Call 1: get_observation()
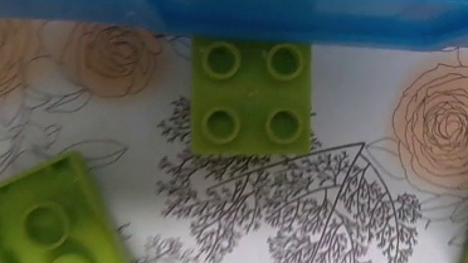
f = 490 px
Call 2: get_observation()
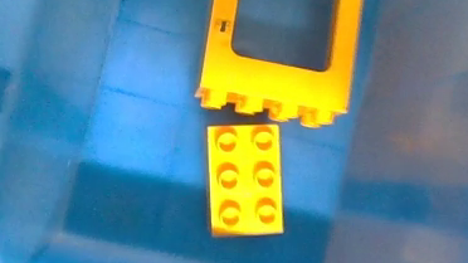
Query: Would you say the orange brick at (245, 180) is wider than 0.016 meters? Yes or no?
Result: yes
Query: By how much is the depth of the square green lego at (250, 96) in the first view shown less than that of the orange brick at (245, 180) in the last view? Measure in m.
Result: 0.087 meters
